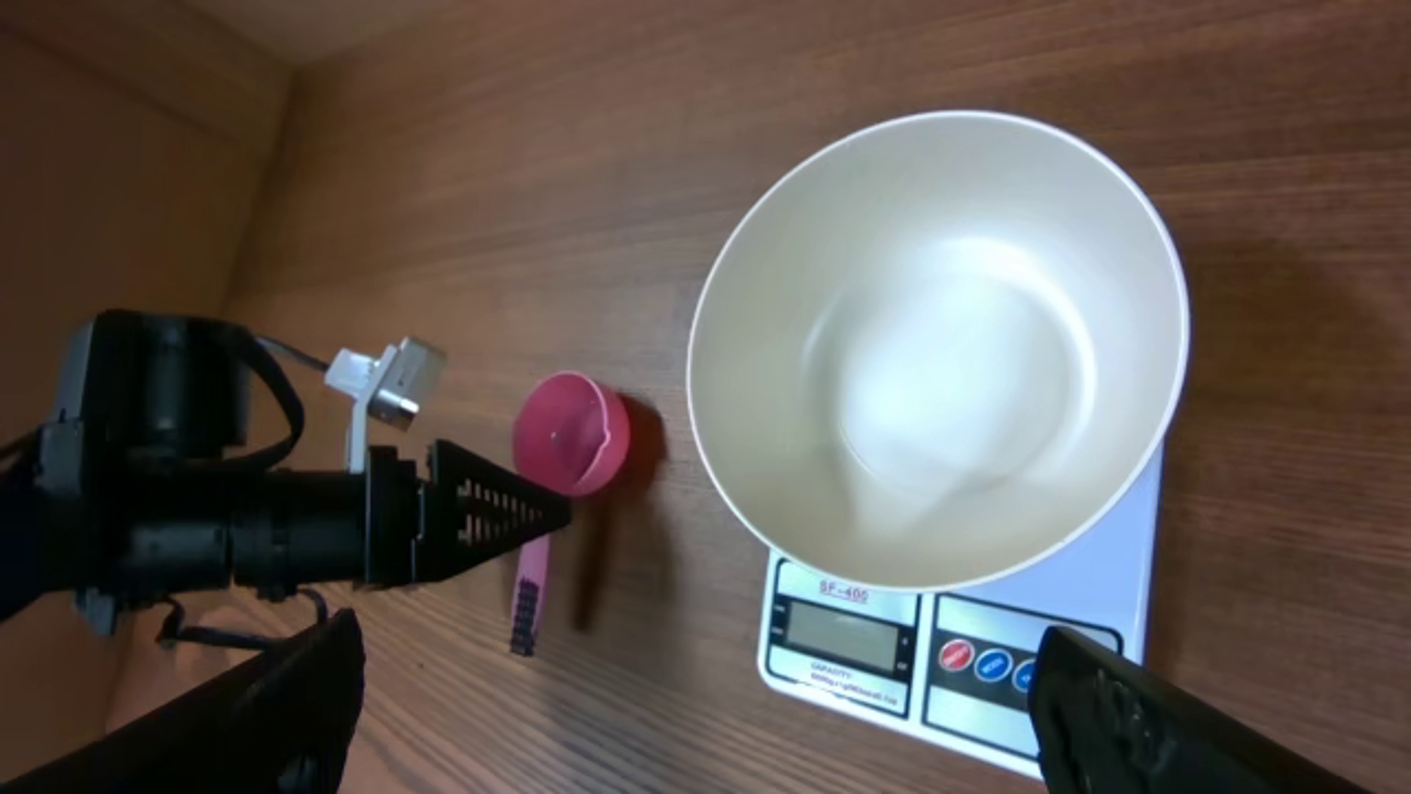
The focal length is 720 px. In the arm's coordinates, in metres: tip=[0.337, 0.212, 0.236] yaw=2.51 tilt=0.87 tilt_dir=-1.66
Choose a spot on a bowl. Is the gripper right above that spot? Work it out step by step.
Bowl: at (938, 351)
Where the gripper would land: (1000, 622)
Error right in the picture ≈ -0.011 m
Error up in the picture ≈ 0.110 m
Picture right, in the arm's axes = (cos(yaw), sin(yaw)) = (cos(2.51), sin(2.51)) = (-0.807, 0.590)
Picture up, in the arm's axes = (-sin(yaw), cos(yaw)) = (-0.590, -0.807)
Move = error right · picture right + error up · picture up = -0.011 · (-0.807, 0.590) + 0.110 · (-0.590, -0.807) = (-0.056, -0.095) m
Goal = tip + move = (0.337, 0.212) + (-0.056, -0.095) = (0.281, 0.117) m
Length of the move = √((-0.056)² + (-0.095)²) = 0.110 m
Lined up (within 0.02 m)? 0.110 ≥ 0.02, so no
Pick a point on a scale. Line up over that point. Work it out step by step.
Scale: at (968, 649)
Where the gripper would land: (1000, 622)
Error right in the picture ≈ -0.013 m
Error up in the picture ≈ -0.011 m
Picture right, in the arm's axes = (cos(yaw), sin(yaw)) = (cos(2.51), sin(2.51)) = (-0.807, 0.590)
Picture up, in the arm's axes = (-sin(yaw), cos(yaw)) = (-0.590, -0.807)
Move = error right · picture right + error up · picture up = -0.013 · (-0.807, 0.590) + (-0.011) · (-0.590, -0.807) = (0.017, 0.001) m
Goal = tip + move = (0.337, 0.212) + (0.017, 0.001) = (0.354, 0.213) m
Length of the move = √(0.017² + 0.001²) = 0.017 m
Already lined up (within 0.02 m)? 0.017 < 0.02, so yes
